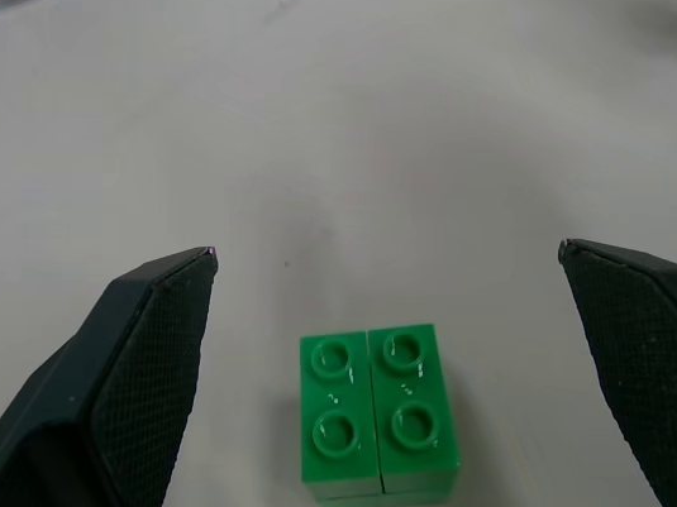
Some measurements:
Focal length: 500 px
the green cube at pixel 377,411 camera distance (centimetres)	11
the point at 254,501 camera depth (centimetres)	13
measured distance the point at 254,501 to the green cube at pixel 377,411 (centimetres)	4
